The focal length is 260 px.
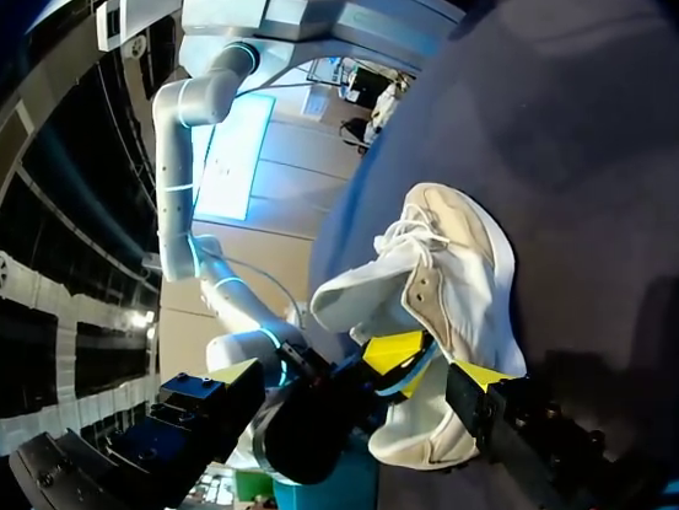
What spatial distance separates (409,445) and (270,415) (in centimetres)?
10.7

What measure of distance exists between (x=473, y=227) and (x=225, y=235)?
87.93 inches

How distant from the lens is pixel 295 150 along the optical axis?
259.1 centimetres

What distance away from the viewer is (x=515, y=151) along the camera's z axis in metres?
0.203

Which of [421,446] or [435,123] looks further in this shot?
[435,123]

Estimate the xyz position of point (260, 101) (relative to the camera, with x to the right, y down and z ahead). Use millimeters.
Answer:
(-668, -1275, 1818)

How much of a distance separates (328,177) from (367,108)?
88.5 centimetres

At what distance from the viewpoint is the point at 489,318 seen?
0.163 metres

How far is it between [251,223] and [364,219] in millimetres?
1853

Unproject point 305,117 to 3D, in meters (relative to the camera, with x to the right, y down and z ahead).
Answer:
(-0.426, -1.631, 2.759)

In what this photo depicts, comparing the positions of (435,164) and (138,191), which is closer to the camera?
(435,164)

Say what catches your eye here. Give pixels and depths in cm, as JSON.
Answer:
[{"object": "shoe", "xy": [451, 290], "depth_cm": 17.0}]

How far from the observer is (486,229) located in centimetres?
19.6

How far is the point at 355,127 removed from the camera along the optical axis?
8.518 feet

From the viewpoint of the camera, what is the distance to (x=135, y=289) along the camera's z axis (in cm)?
485.1

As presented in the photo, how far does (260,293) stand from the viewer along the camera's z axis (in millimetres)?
2105

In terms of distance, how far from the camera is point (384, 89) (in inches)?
87.81

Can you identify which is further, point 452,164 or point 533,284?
point 452,164
